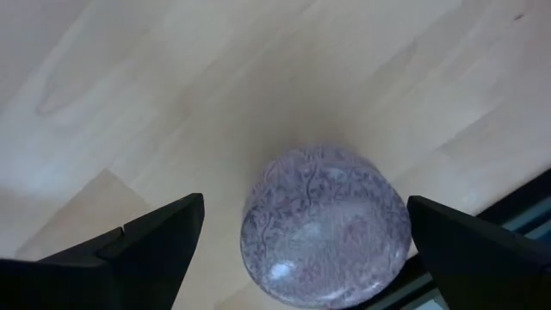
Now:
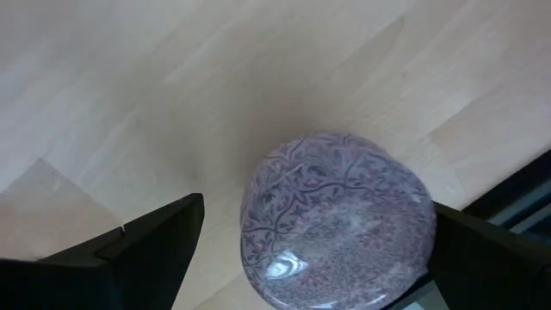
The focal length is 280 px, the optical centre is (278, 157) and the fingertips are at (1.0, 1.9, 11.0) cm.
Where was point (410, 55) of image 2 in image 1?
[421, 76]
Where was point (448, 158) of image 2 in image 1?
[460, 168]
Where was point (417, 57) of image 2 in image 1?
[428, 77]
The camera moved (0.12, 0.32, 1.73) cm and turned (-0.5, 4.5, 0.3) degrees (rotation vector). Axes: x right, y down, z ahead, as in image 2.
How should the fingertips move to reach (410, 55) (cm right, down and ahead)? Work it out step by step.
In image 1: (421, 76)
Lens distortion: small
Without the rotation = (421, 76) rotated by (0.5, -4.5, -0.3) degrees = (394, 76)
Shift in y = 76 − 55 = 21 px
Pixels from centre = 76 − 157 = -81 px
Depth = (focal length × move down − pixels from centre × move ahead) / shift = (280 × 0.32 − (-81) × 1.73) / 21 = (89.6 − (-140.13)) / 21 = 229.73 / 21 = 10.9 cm
Right of the camera = (x − centre x) × depth / focal length = (410 − 278) × 10.9 / 280 = 5.1 cm
Down from the camera = (y − centre y) × depth / focal length = (55 − 157) × 10.9 / 280 = -4.0 cm
Offset = (right, down, depth) − fingertips = (5.1, -4.0, 10.9) − (1.0, 1.9, 11.0) = (4.1, -5.9, -0.1) cm
Between the fingers? no
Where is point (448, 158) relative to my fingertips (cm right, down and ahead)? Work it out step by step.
In image 1: (460, 168)
Lens distortion: small
Without the rotation = (460, 168) rotated by (0.5, -4.5, -0.3) degrees = (430, 164)
Shift in x = 430 − 448 = -18 px
Pixels from centre = 430 − 278 = 152 px
Depth = (focal length × move right − pixels from centre × move ahead) / shift = (280 × 0.12 − 152 × 1.73) / (-18) = (33.6 − 262.96) / (-18) = -229.36 / (-18) = 12.7 cm
Right of the camera = (x − centre x) × depth / focal length = (448 − 278) × 12.7 / 280 = 7.7 cm
Down from the camera = (y − centre y) × depth / focal length = (158 − 157) × 12.7 / 280 = 0.0 cm
Offset = (right, down, depth) − fingertips = (7.7, 0.0, 12.7) − (1.0, 1.9, 11.0) = (6.7, -1.9, 1.7) cm
Between the fingers? no
